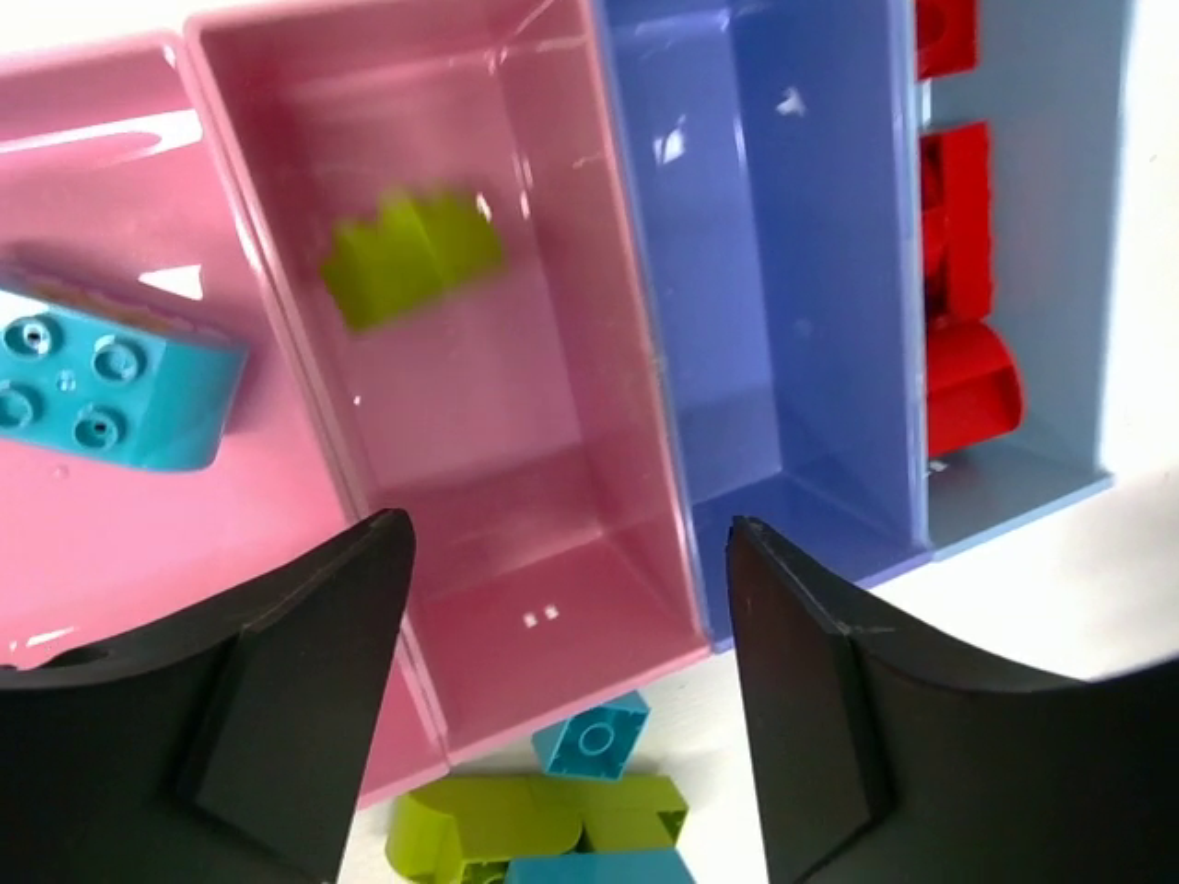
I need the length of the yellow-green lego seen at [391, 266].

Around 0.049 metres long.

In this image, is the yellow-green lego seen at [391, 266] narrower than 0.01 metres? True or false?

false

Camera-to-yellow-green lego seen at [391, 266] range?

Maybe 0.198 metres.

